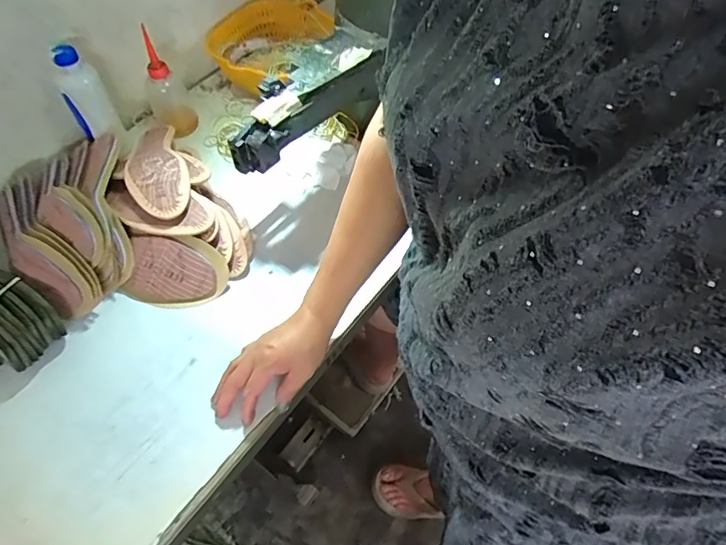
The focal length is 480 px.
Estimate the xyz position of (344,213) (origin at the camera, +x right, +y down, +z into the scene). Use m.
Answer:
(-0.019, -0.063, 0.511)

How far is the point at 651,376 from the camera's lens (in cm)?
14.2

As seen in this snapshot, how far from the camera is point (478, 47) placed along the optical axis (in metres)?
0.228

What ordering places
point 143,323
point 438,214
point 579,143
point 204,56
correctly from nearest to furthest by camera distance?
point 579,143
point 438,214
point 143,323
point 204,56

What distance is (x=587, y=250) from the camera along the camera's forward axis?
0.158 meters

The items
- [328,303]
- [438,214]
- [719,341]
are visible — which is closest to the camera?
[719,341]

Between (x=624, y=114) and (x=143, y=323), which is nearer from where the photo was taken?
(x=624, y=114)

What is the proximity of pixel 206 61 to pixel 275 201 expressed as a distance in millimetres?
341

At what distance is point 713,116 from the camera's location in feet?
0.427

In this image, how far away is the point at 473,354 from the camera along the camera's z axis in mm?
219

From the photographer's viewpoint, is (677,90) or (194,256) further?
(194,256)

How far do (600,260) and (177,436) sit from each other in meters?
0.528

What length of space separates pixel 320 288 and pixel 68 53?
1.547 feet

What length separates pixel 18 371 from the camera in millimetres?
555

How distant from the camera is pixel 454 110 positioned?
0.763ft

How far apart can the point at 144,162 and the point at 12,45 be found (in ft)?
0.610

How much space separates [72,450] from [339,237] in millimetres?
377

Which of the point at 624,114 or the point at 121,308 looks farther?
the point at 121,308

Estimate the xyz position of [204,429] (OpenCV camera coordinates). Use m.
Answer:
(-0.187, 0.185, 0.559)

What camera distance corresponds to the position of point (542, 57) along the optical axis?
0.197 m

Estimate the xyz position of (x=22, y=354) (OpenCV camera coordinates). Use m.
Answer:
(-0.396, 0.095, 0.553)

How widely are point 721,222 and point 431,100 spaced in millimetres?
159

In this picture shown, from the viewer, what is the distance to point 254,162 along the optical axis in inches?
23.03
